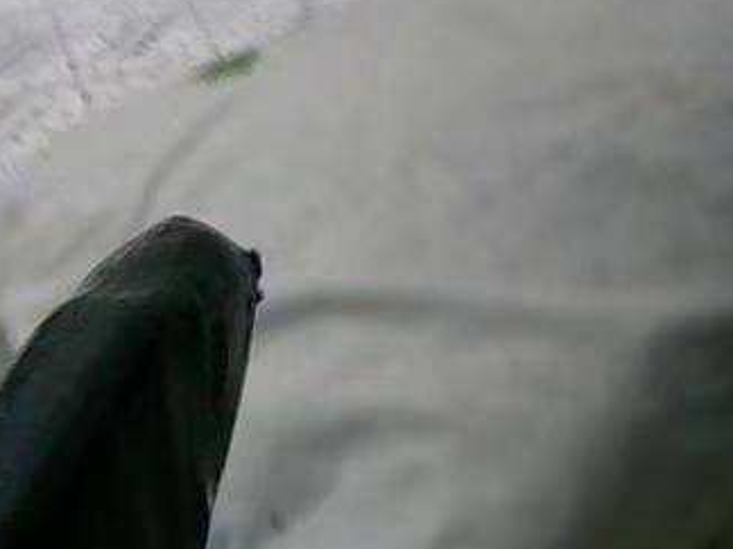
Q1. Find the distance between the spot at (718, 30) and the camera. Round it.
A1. 38 centimetres.

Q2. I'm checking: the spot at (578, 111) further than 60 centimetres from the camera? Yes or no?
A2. No.

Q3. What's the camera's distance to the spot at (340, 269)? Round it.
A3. 30 centimetres.

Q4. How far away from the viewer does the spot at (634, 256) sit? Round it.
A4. 30 centimetres.

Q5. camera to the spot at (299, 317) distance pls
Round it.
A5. 29 centimetres.

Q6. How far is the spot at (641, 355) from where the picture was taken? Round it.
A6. 28 centimetres.

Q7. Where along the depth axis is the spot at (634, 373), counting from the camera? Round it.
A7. 27 centimetres.

